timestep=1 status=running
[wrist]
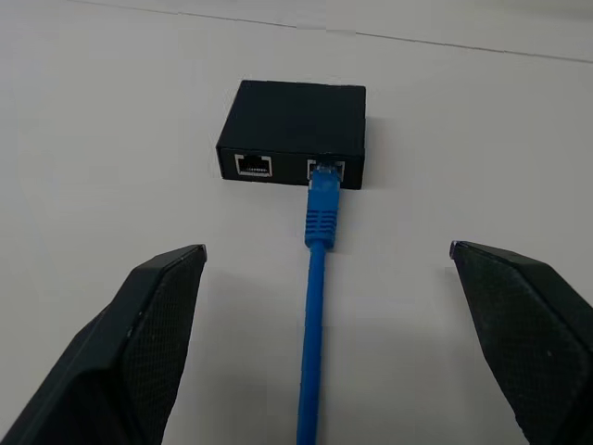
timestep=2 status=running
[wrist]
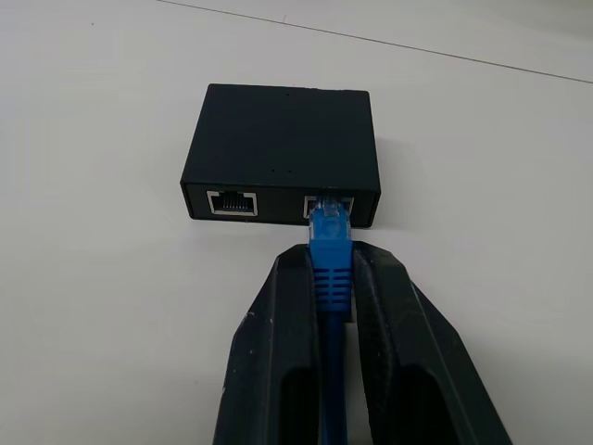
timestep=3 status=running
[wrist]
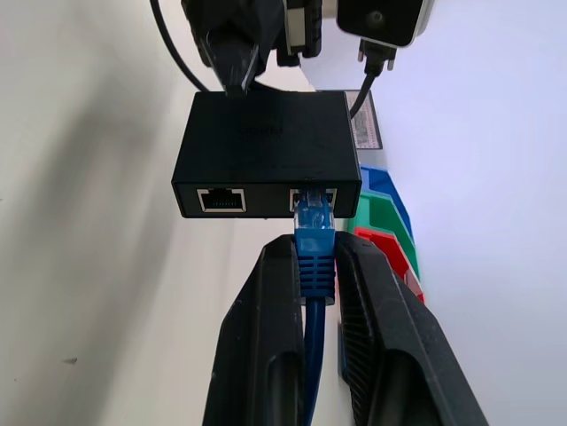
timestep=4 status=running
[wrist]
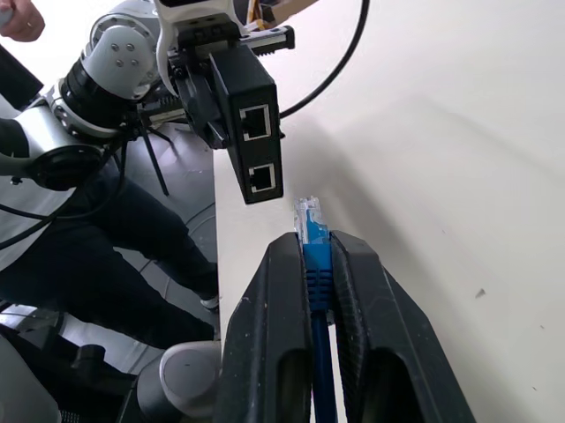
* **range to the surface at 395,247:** 23.5 cm
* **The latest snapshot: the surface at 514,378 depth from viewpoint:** 16.0 cm
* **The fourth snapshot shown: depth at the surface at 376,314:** 6.3 cm
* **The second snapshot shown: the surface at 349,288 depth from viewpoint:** 8.8 cm
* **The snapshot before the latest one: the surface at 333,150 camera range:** 12.3 cm
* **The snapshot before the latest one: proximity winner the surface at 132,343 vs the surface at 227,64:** The surface at 227,64
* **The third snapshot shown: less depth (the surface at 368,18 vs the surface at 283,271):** The surface at 283,271
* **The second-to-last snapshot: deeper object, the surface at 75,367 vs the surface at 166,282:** The surface at 166,282
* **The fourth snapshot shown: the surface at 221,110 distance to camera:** 14.7 cm
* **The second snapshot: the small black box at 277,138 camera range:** 11.0 cm
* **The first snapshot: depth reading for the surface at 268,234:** 13.2 cm
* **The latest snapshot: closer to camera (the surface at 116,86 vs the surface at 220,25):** The surface at 220,25
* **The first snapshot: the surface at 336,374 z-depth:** 10.2 cm
